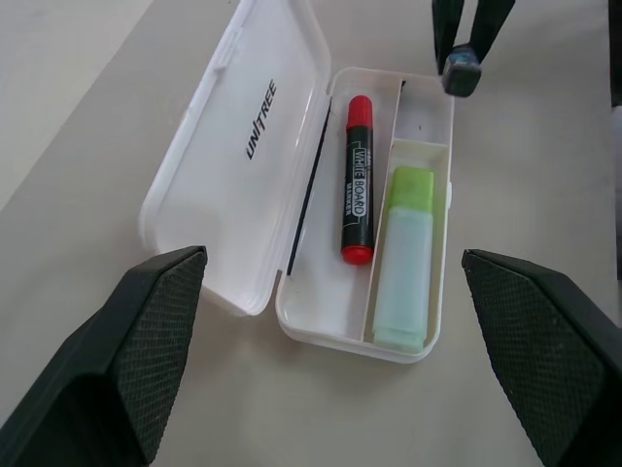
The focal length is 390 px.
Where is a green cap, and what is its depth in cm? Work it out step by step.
Pixel: (413, 184)
Edge pixels: (391, 186), (433, 190)
Size in pixels = √((433 - 391)² + (190 - 186)²) = 42 px
Real size ≈ 2.4 cm
Depth = focal length · real size / size in pixels = 390 · 2.4 / 42 = 22.3 cm
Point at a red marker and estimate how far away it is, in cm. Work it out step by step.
Pixel: (357, 231)
Edge pixels: (345, 180), (371, 180)
Size in pixels = 371 - 345 = 26 px
Real size ≈ 1.5 cm
Depth = focal length · real size / size in pixels = 390 · 1.5 / 26 = 22.5 cm
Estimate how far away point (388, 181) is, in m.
0.242
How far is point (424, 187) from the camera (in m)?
0.221
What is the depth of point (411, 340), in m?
0.180
